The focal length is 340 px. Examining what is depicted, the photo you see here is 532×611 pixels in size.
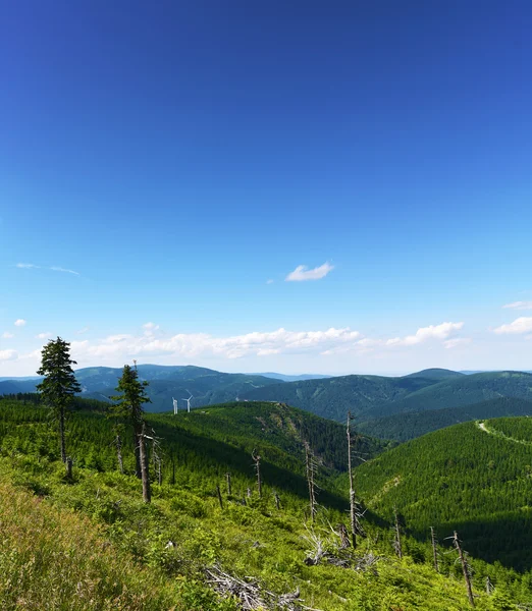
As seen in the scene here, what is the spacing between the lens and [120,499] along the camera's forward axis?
20.2 meters

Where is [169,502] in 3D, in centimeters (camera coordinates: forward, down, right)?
(3138, 1841, -899)

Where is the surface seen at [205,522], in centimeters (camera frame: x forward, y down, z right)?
(2777, 1798, -501)

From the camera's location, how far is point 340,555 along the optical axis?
25812mm

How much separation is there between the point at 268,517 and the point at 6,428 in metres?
68.5

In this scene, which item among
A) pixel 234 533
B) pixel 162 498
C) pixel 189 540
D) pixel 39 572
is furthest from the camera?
pixel 162 498

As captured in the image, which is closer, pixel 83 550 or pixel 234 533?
pixel 83 550

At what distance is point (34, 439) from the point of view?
7106cm

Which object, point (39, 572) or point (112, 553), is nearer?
point (39, 572)

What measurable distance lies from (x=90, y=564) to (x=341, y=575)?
20191 mm

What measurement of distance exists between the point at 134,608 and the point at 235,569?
8039 mm

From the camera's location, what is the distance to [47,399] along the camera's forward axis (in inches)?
1606

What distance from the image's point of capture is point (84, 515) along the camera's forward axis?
41.0 ft

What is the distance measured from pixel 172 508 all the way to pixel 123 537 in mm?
22007

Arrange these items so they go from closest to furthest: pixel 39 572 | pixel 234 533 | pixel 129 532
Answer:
pixel 39 572 < pixel 129 532 < pixel 234 533

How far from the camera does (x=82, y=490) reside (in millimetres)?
20641

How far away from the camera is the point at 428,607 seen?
22.0 meters

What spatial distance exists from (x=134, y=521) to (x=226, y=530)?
602 inches

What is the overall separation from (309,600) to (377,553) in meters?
26.4

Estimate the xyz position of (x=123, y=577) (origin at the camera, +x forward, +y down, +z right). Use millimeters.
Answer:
(6164, 5000, -2608)

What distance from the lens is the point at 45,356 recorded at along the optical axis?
3994cm

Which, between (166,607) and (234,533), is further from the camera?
(234,533)

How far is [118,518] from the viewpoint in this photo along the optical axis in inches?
568
